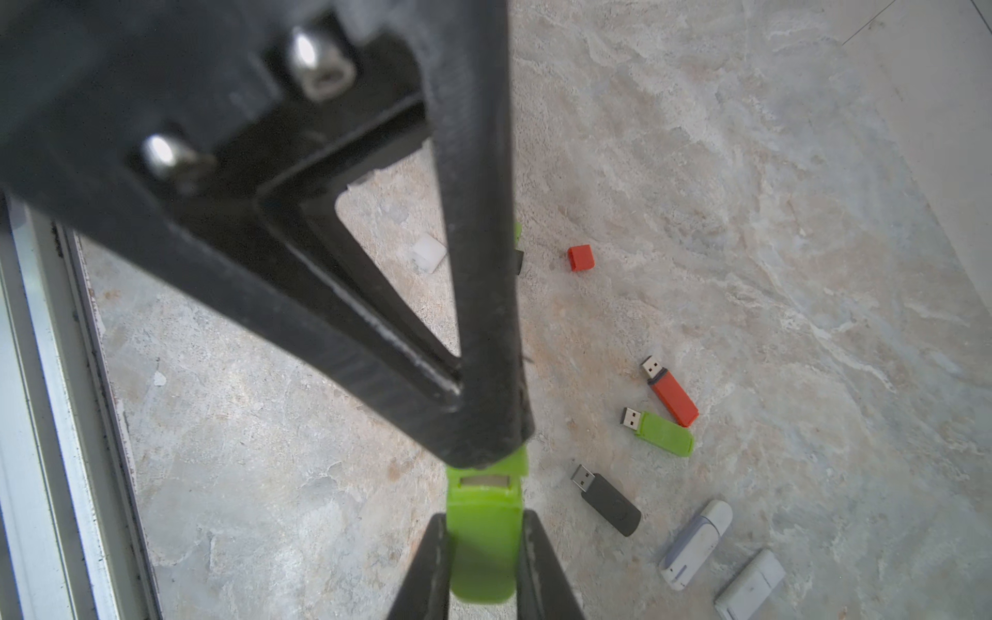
- You're trying to reach the red usb drive seen at (663, 384). Move left or right? Answer in JSON.
- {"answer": "right"}
- You're trying to reach the green usb drive seen at (663, 433). Move left or right? Answer in JSON.
- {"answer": "right"}
- Would a 19 cm advance of the TCP along its approach vector fall short of the green usb drive seen at (663, 433)? Answer in JSON.
- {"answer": false}
- The red usb drive seen at (663, 384): still ahead of the fingertips after they advance 30 cm in the direction they face? Answer in JSON.
- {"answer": false}
